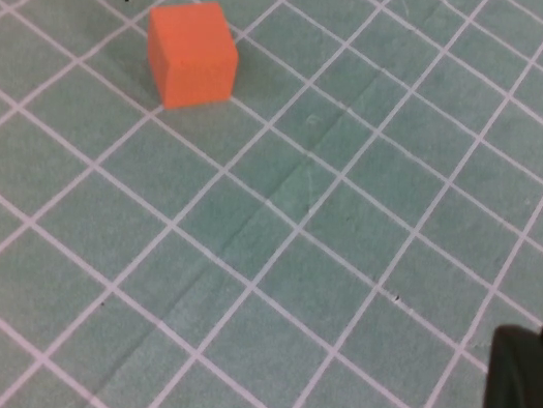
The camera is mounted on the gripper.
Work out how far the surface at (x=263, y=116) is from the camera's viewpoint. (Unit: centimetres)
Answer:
33.5 centimetres
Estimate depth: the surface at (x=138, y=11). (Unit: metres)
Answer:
0.348 metres
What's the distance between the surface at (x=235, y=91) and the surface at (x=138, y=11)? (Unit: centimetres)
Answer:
7.1 centimetres
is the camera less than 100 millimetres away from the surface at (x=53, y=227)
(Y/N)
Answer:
N
